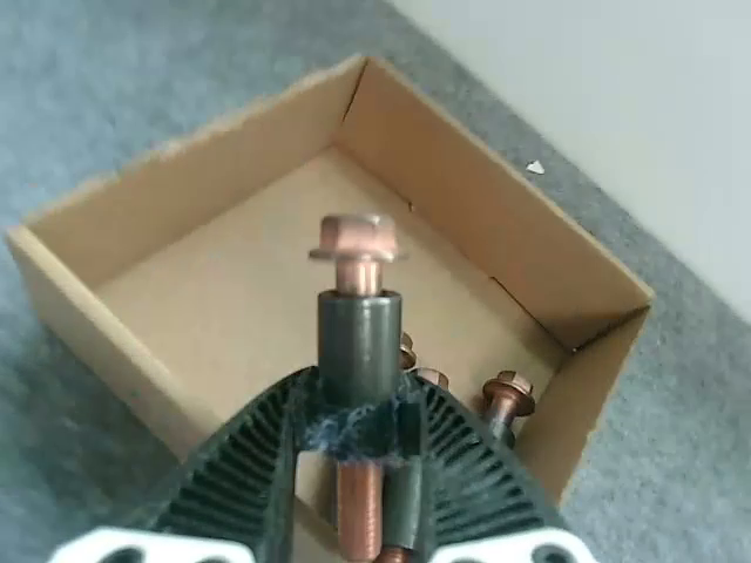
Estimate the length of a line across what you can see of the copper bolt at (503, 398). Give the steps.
Physical size ≈ 1.7 cm
Opposite edges: (490, 380), (518, 417)
Apparent size = √((518 − 490)² + (417 − 380)²) = 46 px
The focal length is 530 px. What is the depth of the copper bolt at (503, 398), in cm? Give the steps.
Distance from the camera = focal length × physical size ÷ apparent size = 530 × 1.7 ÷ 46 = 19.6 cm
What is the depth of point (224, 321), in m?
0.191
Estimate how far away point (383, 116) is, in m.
0.233
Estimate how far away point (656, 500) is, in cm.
22.4
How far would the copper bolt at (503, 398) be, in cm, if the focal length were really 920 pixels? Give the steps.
Distance from the camera = focal length × physical size ÷ apparent size = 920 × 1.7 ÷ 46 = 34.0 cm
